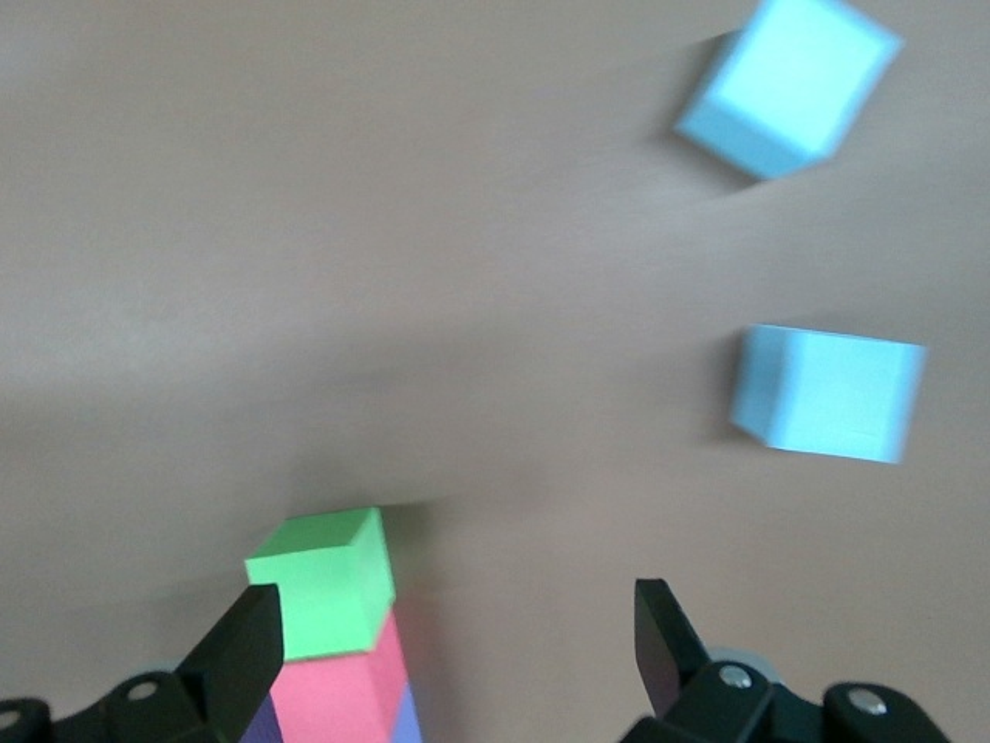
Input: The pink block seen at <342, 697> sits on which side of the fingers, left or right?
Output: left
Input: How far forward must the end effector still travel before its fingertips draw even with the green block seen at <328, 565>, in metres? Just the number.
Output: 0.153
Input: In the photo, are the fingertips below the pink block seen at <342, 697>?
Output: no
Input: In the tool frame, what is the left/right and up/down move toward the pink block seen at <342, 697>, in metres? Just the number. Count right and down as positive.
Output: (-0.075, 0.140)
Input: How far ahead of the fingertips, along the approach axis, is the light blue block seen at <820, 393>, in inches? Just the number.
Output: 5.5
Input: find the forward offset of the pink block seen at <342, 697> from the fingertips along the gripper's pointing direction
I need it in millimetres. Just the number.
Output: 155
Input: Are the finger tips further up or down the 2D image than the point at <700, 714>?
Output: up
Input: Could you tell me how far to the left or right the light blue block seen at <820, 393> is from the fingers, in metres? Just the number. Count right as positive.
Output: 0.175
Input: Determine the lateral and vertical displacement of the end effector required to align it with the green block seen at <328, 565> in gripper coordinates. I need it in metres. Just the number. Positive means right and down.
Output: (-0.079, 0.062)
